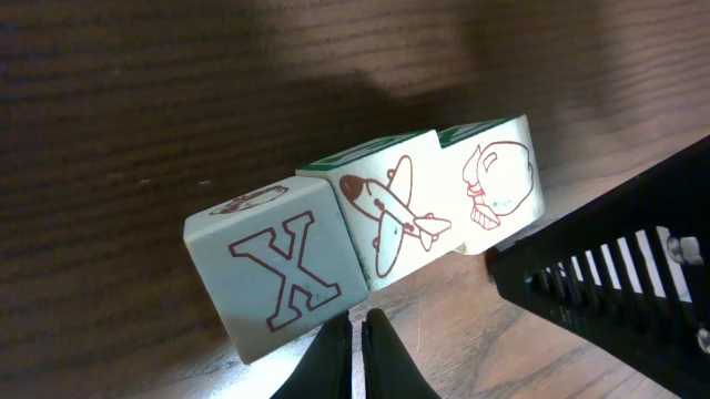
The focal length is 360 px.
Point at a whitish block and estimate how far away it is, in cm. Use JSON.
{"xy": [267, 242], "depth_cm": 7.4}
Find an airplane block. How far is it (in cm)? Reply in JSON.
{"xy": [385, 173], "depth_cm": 8.3}
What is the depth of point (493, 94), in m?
0.13
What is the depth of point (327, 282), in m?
0.08
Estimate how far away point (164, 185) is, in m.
0.09
